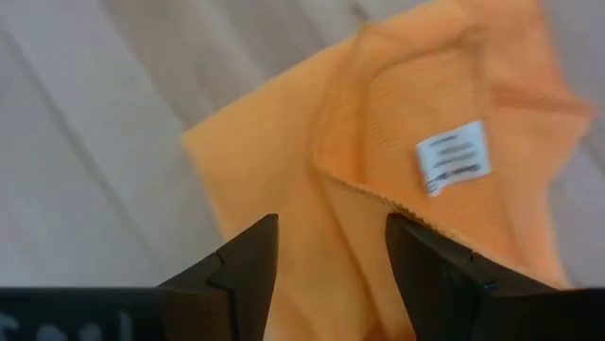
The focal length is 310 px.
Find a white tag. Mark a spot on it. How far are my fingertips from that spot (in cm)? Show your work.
Where the fingertips would meet: at (334, 223), depth ≈ 10.9 cm
White tag: at (454, 156), depth ≈ 11.9 cm
Ahead = object depth - fingertip depth = 11.9 - 10.9 = 1.0 cm
Right of the fingertips ≈ 4.8 cm
Down from the fingertips ≈ -2.4 cm
Total distance = √(ahead² + right² + down²) = √(1.0² + 4.8² + (-2.4)²) = 5.5 cm
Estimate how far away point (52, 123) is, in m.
0.14
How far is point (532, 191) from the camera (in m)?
0.13
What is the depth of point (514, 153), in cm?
12.7
